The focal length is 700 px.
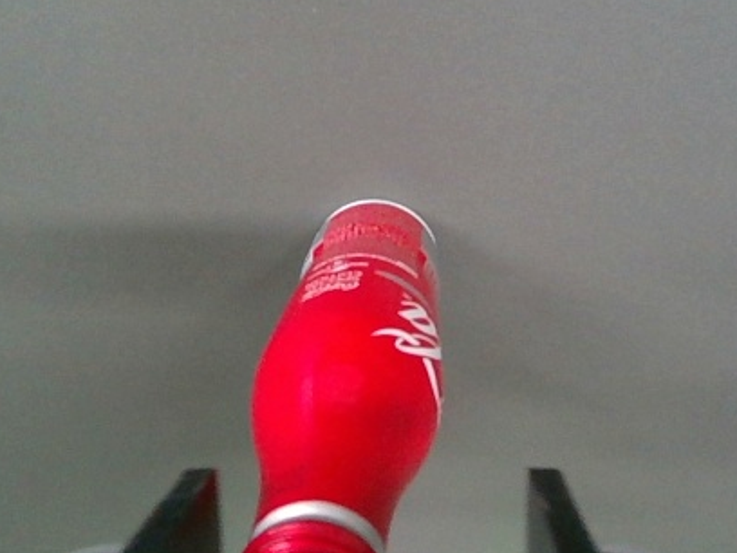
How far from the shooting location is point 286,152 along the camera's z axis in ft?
0.886

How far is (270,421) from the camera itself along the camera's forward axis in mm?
150

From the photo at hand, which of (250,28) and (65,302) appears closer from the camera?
(250,28)

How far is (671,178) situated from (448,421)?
144 millimetres

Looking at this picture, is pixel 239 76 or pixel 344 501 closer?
pixel 344 501

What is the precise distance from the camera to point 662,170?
26.7cm

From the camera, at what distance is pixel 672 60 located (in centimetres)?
24.9

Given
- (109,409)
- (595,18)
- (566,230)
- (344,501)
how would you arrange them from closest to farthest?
(344,501) → (595,18) → (566,230) → (109,409)

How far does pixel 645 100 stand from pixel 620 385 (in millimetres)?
127

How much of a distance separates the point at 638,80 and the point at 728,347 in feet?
0.417

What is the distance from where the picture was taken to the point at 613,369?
305mm

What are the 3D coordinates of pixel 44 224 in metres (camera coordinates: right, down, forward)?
(-0.130, -0.021, 0.286)

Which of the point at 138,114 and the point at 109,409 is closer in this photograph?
the point at 138,114

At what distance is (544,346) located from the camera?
301 mm

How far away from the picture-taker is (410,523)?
343 millimetres

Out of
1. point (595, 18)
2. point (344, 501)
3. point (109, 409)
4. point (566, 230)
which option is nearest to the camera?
point (344, 501)

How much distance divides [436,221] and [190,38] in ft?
0.378

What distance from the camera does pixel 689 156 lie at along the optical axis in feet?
0.866

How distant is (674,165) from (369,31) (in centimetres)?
12.9

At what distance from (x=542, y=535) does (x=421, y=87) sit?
0.598 feet

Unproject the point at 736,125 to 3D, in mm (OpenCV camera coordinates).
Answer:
(142, -58, 258)

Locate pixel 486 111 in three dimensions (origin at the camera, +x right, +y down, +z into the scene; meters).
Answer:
(0.045, -0.063, 0.261)

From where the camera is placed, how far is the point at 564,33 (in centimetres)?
24.8
